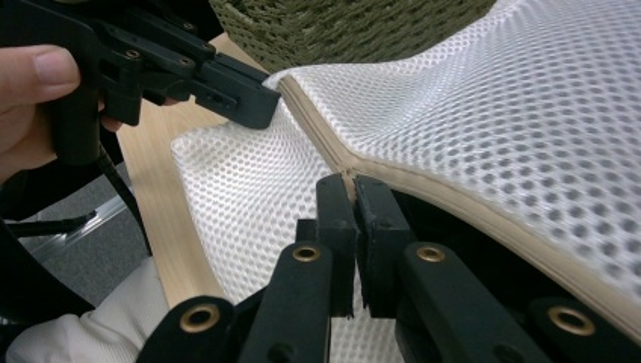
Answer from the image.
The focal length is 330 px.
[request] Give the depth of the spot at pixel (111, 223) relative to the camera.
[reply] The spot at pixel (111, 223) sits about 1266 millimetres away.
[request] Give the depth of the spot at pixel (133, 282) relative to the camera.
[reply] The spot at pixel (133, 282) sits about 353 millimetres away.
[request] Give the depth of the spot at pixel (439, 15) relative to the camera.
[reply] The spot at pixel (439, 15) sits about 290 millimetres away.
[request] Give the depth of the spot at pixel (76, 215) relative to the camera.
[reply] The spot at pixel (76, 215) sits about 1341 millimetres away.
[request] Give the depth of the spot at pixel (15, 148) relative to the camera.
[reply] The spot at pixel (15, 148) sits about 187 millimetres away.
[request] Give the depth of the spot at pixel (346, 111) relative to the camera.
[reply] The spot at pixel (346, 111) sits about 150 millimetres away.
